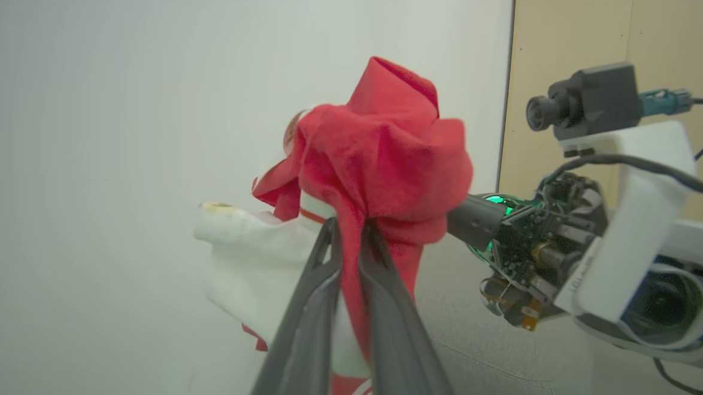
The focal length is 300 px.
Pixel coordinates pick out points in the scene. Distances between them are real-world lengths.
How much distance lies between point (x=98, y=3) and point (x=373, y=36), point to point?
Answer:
In the real scene, point (x=98, y=3) and point (x=373, y=36) are separated by 61.0 centimetres, point to point.
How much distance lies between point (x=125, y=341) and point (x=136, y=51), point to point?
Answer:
In the real scene, point (x=125, y=341) and point (x=136, y=51) are separated by 47.0 centimetres, point to point.
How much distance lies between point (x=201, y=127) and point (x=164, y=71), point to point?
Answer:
In the real scene, point (x=201, y=127) and point (x=164, y=71) are separated by 10.4 centimetres, point to point.
